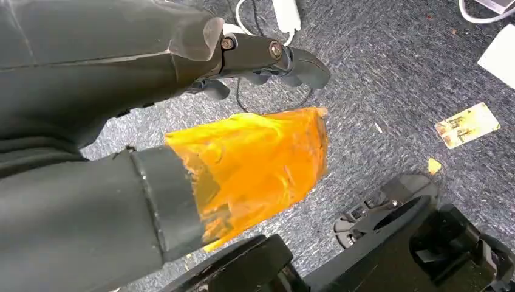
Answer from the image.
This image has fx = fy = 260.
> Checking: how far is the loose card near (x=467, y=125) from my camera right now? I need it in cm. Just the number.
48.6
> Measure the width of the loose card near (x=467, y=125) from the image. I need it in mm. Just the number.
55
